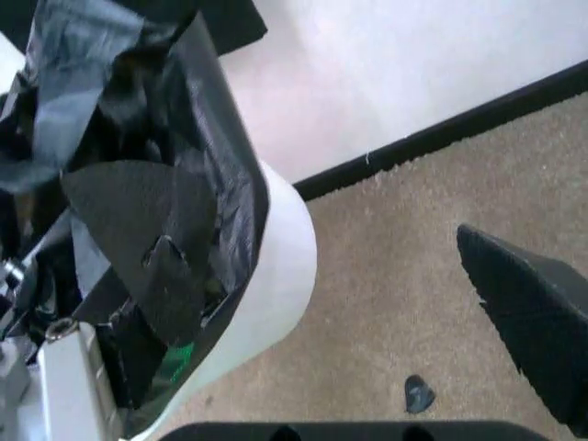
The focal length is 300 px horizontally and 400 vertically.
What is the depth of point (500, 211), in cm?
50.9
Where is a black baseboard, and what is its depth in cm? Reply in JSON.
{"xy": [568, 83], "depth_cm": 50.3}
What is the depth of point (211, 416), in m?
0.623
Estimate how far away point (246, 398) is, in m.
0.607
